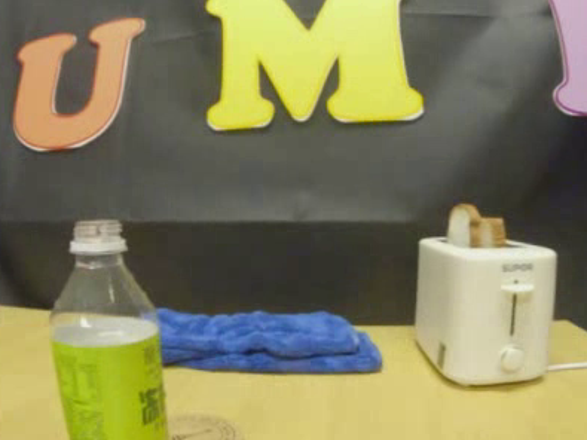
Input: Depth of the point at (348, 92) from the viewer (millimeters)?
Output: 742 mm
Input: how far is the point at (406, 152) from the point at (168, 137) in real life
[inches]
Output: 16.5 in
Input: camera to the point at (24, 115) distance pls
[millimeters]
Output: 947 mm
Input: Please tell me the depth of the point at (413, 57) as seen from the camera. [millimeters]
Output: 715 mm
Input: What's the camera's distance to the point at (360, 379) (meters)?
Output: 0.508 m
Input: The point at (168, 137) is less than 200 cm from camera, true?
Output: yep
